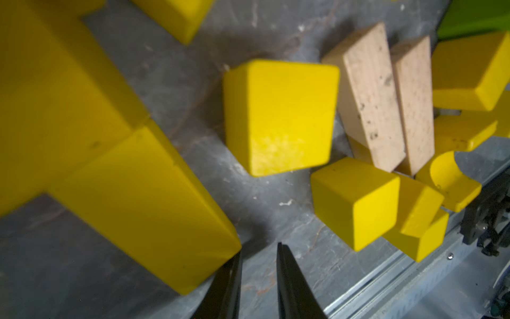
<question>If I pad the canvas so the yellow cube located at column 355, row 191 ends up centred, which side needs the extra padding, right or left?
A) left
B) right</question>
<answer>B</answer>
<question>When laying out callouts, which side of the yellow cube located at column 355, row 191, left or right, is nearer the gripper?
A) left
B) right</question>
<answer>A</answer>
